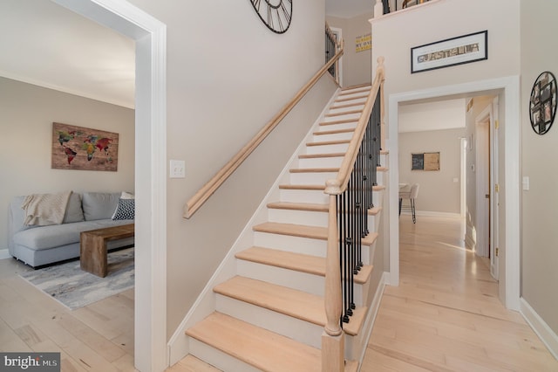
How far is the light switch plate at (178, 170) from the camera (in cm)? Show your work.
Edge pixels: (177, 159), (177, 178)
True span: about 11.8 cm
Span in the image = 178 - 159 = 19 px
Focal length: about 240 px
Distance = focal length * true span / span in the image = 240 * 11.8 / 19 = 149.1 cm
